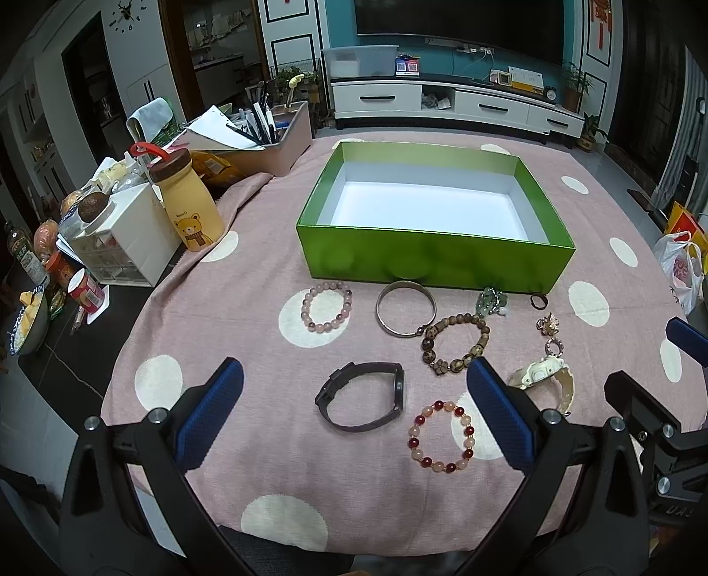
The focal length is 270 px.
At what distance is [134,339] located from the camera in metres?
0.231

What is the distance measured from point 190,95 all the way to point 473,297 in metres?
2.834

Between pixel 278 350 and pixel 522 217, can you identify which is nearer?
pixel 278 350

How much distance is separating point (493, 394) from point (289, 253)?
28.7 cm

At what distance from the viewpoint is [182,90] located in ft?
5.355

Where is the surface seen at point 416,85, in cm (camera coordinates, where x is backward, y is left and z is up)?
(-143.6, -41.6, 129.5)

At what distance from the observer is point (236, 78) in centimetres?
265.5

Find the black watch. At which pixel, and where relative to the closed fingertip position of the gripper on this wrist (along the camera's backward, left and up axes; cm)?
[364,401], offset (-7.8, -0.9, -6.5)

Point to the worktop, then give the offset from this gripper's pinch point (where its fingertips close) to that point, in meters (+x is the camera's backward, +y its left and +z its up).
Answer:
(266,448), offset (-0.054, 0.072, -0.103)

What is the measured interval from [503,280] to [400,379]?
14.6 cm

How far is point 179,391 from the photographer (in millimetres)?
217

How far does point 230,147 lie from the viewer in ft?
1.191

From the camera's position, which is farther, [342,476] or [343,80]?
[343,80]

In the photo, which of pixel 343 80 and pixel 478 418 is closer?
pixel 478 418

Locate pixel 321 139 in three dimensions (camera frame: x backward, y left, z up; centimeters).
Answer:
(-56.7, 7.4, 32.6)

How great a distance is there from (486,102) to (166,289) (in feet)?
6.799

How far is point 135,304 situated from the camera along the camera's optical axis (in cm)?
29.5

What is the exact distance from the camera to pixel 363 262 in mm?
266

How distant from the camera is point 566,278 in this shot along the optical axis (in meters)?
0.266
